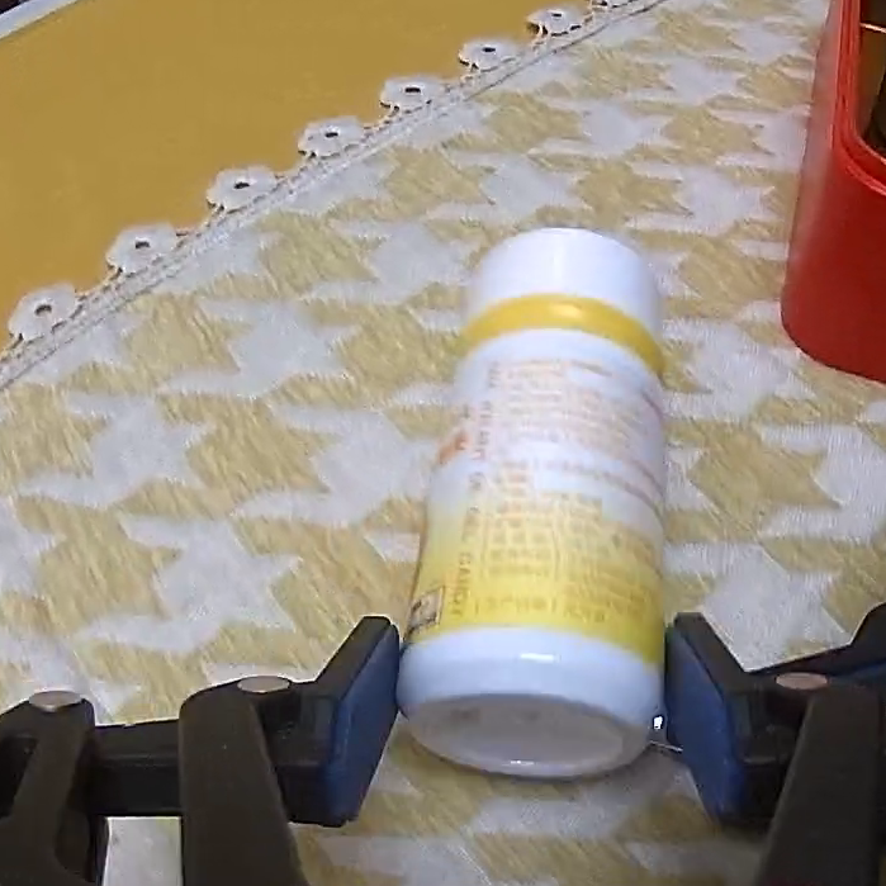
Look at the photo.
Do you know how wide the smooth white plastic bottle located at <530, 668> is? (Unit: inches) About 1.5 in.
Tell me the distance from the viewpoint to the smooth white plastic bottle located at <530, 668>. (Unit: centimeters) Roughly 13.3 cm.
